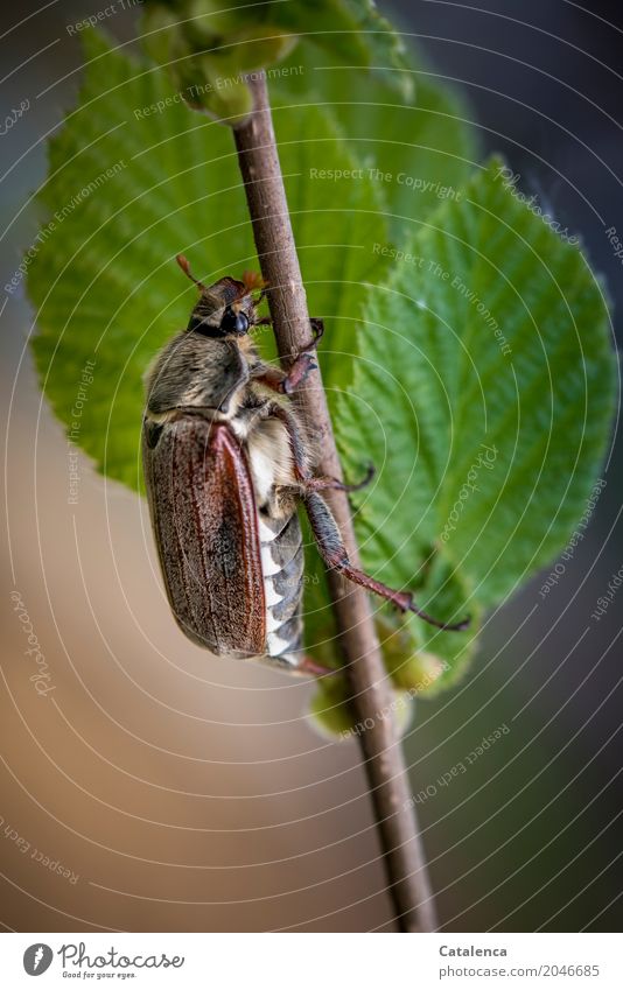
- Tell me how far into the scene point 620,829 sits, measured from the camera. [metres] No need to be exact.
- 0.11 m
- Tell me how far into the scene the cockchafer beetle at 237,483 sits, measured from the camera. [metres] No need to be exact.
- 0.09 m
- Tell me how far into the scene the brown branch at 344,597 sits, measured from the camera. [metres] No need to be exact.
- 0.08 m
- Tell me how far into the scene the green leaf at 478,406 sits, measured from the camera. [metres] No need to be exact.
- 0.08 m
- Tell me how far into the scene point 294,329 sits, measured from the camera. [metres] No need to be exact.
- 0.07 m
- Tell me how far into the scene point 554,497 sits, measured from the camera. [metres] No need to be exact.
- 0.08 m
